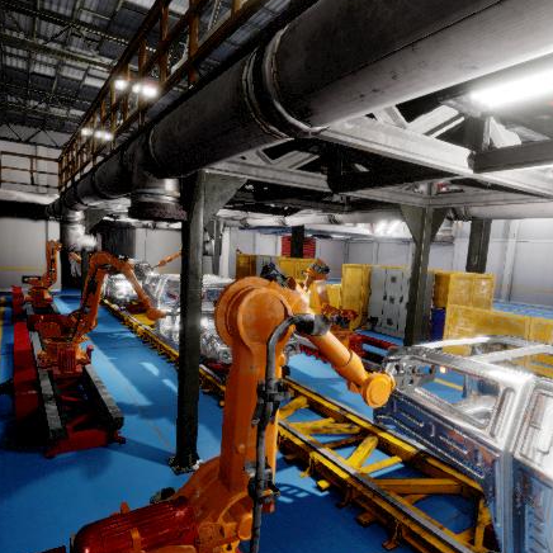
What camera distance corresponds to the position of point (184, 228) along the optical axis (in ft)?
14.7

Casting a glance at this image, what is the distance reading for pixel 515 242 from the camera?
26.3m

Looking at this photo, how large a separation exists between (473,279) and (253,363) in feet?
33.3

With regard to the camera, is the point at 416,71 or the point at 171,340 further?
the point at 171,340

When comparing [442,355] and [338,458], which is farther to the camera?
[338,458]

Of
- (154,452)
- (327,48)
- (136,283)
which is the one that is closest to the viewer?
(327,48)

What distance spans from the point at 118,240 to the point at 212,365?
62.9 feet

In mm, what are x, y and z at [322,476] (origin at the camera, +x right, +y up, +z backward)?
(545, -2356, -4603)

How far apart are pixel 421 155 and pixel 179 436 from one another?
3.88 m

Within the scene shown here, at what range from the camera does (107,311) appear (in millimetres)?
14770

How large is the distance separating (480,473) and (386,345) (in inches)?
252

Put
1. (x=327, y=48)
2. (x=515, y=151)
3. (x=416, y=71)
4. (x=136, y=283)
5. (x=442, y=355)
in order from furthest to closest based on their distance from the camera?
1. (x=136, y=283)
2. (x=515, y=151)
3. (x=442, y=355)
4. (x=327, y=48)
5. (x=416, y=71)

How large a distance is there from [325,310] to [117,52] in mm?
12421

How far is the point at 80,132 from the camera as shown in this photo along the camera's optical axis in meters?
11.0

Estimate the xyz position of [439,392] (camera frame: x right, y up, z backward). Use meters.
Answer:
(3.21, -2.31, -7.82)

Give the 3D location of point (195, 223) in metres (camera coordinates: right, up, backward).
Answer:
(-0.87, 0.55, -4.44)

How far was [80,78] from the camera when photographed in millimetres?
17654

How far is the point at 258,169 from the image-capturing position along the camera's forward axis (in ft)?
16.1

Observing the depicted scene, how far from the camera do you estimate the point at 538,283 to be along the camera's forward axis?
25.2 metres

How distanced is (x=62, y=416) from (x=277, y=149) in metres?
4.96

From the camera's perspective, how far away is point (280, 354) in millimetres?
2054

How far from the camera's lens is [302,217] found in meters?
9.66

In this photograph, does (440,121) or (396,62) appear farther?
(440,121)
